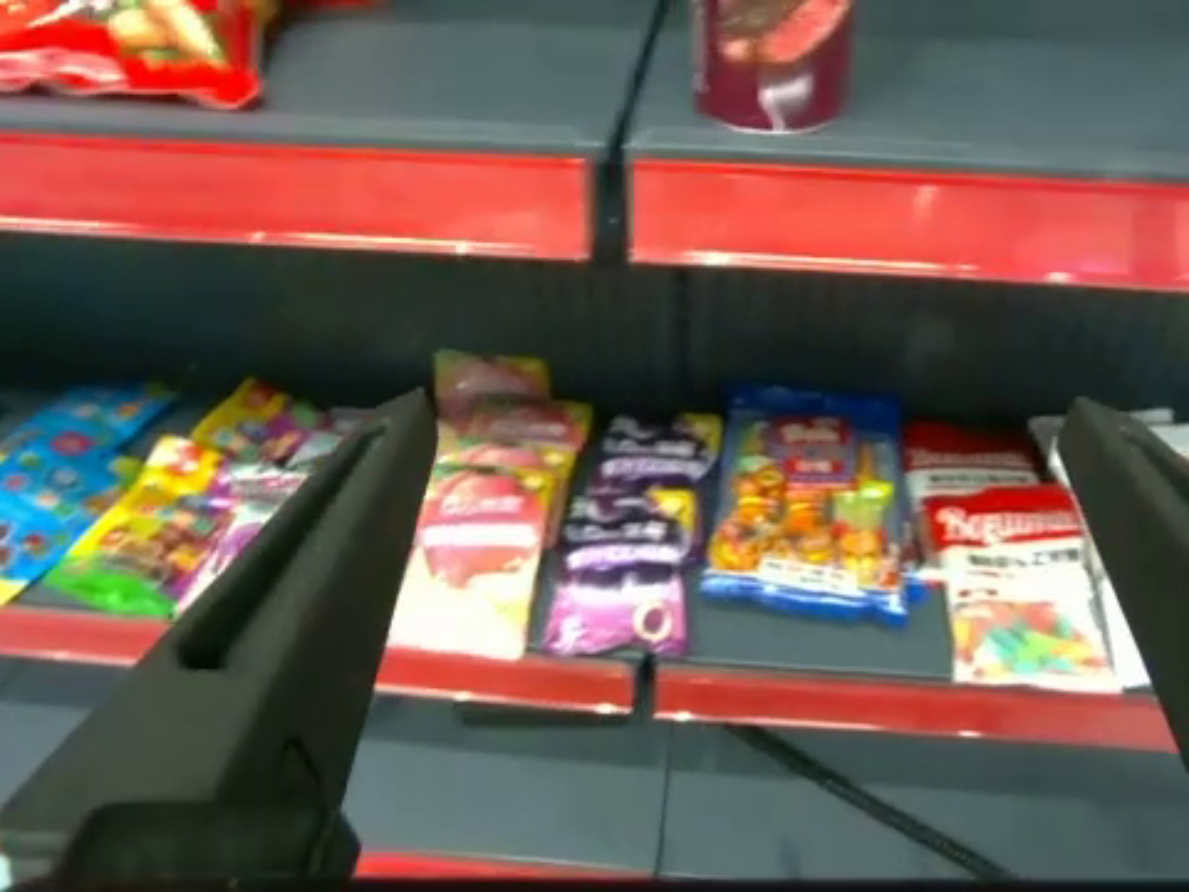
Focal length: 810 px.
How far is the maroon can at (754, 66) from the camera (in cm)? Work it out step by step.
Real span: about 6.2 cm
Opposite edges: (694, 66), (848, 66)
Span in pixels = 848 - 694 = 154 px
Distance = focal length * real span / span in pixels = 810 * 6.2 / 154 = 32.6 cm
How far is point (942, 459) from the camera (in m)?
0.74
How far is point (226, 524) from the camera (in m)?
0.69
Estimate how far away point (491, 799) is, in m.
0.92
